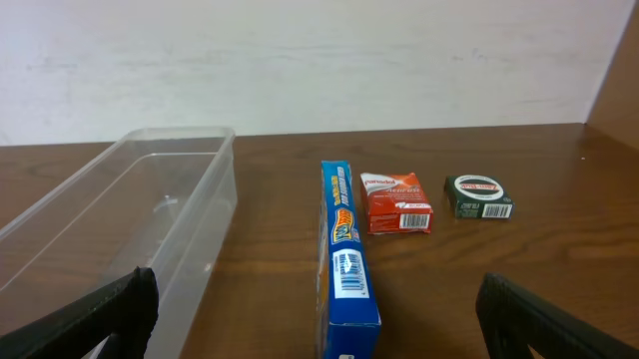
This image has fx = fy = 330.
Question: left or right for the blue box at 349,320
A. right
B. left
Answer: A. right

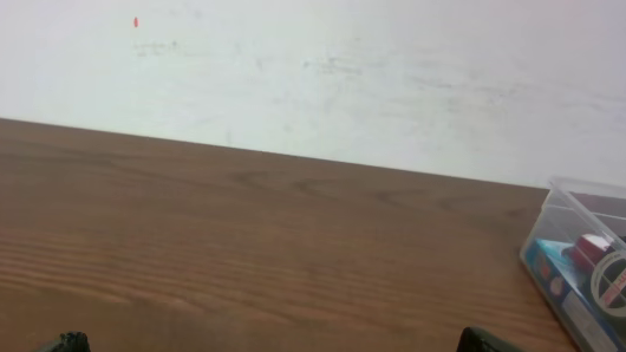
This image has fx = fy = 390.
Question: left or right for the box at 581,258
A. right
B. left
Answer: A. right

